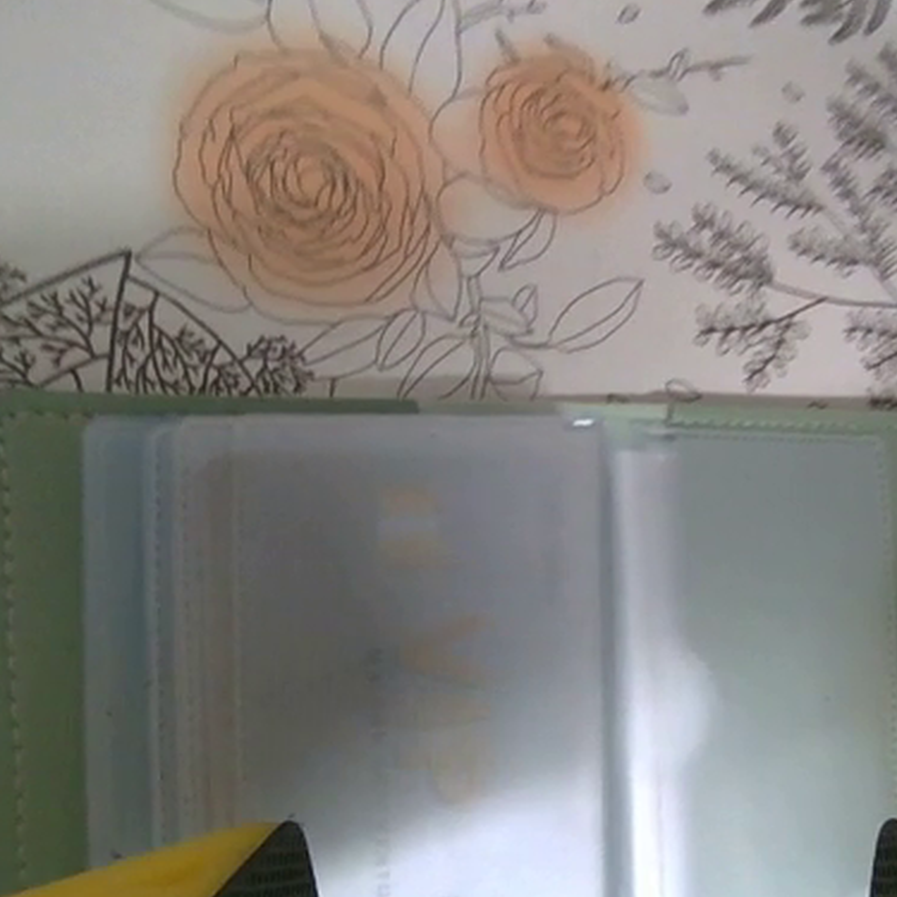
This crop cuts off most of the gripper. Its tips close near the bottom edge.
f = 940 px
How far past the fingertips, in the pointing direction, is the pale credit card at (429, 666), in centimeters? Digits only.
5

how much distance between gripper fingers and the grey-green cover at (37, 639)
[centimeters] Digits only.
8

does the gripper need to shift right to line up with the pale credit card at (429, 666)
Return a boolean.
False

